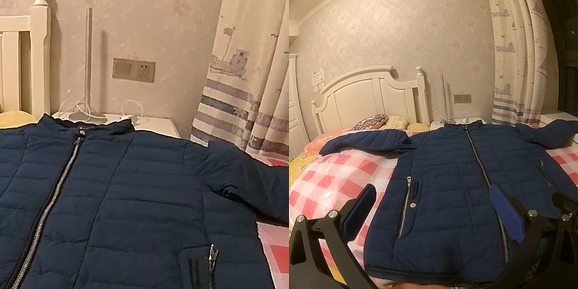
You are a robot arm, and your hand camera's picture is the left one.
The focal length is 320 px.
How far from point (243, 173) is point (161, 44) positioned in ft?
3.128

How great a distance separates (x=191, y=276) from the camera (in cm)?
29.1

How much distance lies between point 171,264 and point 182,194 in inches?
5.94

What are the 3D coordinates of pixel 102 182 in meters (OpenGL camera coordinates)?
(-0.060, -0.054, -0.453)

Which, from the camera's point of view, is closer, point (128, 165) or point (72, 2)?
point (128, 165)

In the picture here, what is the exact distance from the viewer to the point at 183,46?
1.321 m

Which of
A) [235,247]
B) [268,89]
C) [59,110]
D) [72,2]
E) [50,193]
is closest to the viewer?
[235,247]

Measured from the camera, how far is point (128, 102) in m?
1.391

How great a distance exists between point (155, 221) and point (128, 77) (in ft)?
3.479

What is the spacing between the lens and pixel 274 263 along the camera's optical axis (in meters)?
0.364

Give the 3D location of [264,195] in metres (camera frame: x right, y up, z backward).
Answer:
(0.194, -0.071, -0.479)

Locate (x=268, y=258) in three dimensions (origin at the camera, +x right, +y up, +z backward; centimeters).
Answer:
(16.6, -13.5, -37.1)

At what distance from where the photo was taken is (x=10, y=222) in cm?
33.4

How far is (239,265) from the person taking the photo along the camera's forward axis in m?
0.315

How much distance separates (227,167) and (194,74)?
93.6cm

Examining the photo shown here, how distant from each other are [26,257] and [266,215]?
1.174 feet

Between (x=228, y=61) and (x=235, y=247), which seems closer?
(x=235, y=247)

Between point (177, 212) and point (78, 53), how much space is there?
107.7 centimetres

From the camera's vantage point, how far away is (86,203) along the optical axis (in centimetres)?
39.2

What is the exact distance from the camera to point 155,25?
1.285m

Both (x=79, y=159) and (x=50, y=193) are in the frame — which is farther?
(x=79, y=159)

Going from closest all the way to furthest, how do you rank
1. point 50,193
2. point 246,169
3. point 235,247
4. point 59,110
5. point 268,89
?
1. point 235,247
2. point 50,193
3. point 246,169
4. point 268,89
5. point 59,110

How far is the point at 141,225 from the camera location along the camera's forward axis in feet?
1.172
